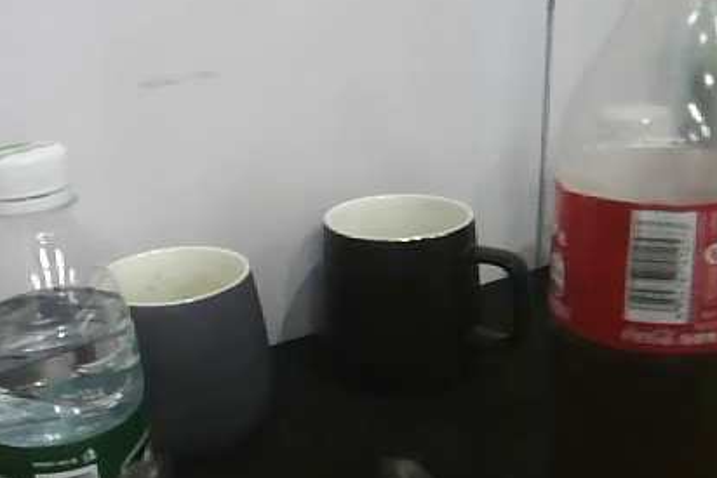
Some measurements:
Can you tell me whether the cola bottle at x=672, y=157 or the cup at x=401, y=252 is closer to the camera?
cola bottle

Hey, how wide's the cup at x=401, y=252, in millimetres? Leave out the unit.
106

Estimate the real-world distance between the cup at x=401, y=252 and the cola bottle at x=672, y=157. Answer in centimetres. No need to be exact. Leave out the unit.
19

